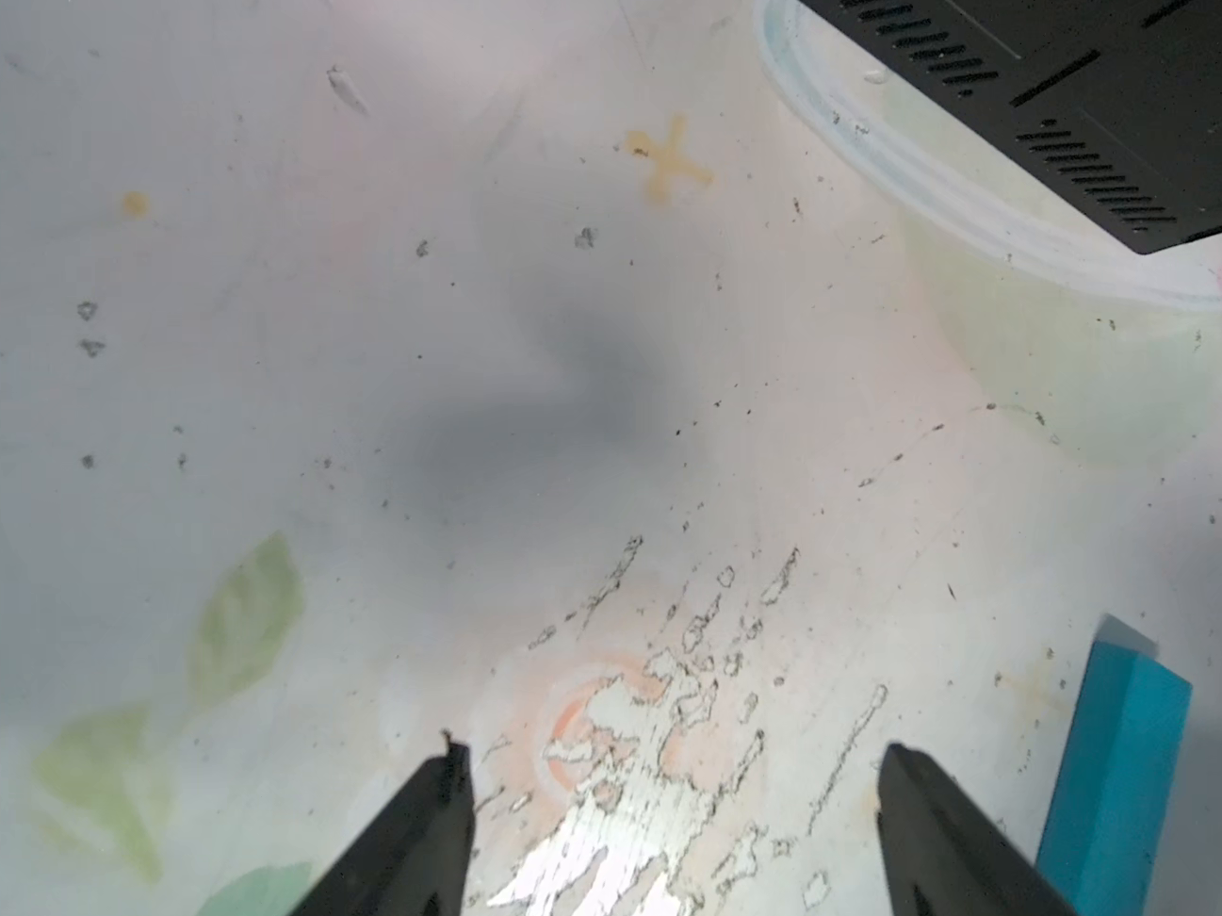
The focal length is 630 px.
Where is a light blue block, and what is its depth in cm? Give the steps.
Position in the image: (1099, 845)
Endpoints: (1058, 776), (1166, 801)
Size in the image = √((1166 - 1058)² + (801 - 776)²) = 111 px
True size ≈ 3.2 cm
Depth = focal length × true size / size in the image = 630 × 3.2 / 111 = 18.2 cm
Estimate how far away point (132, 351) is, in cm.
12.1
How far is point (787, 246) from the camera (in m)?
0.174
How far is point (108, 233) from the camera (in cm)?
12.1
